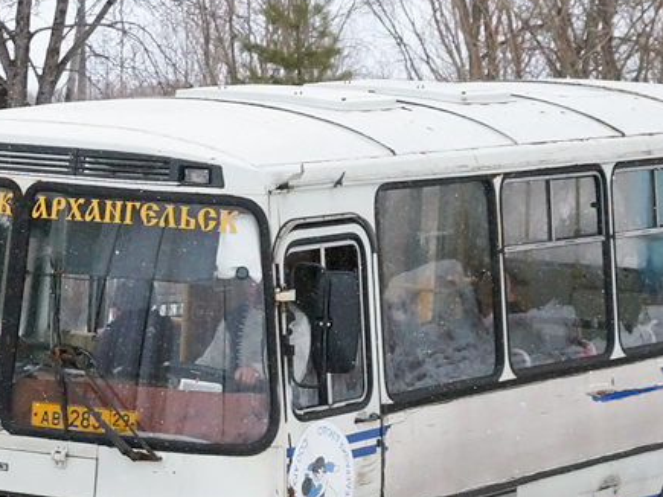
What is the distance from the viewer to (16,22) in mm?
26351

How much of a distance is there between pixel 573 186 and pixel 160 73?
2031 cm

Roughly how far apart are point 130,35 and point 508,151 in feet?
61.1

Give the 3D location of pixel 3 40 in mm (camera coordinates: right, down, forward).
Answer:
(-4160, -2641, 26410)

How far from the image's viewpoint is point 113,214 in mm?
7730

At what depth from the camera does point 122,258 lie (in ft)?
25.2

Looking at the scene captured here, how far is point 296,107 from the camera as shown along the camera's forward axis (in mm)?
9014

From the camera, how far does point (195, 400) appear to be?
24.9 feet

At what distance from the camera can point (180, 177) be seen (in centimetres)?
765

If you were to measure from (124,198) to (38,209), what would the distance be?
356mm

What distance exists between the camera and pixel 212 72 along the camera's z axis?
154ft

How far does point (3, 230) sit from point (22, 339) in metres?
0.42

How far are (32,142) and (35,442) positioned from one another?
1.14m

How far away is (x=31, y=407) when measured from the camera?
25.3ft

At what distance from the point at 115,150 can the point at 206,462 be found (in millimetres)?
1210

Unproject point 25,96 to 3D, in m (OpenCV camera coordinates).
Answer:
(-3.88, -1.92, 26.35)

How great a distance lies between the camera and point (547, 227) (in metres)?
9.37

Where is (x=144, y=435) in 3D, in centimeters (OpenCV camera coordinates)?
(-68, 68, 755)
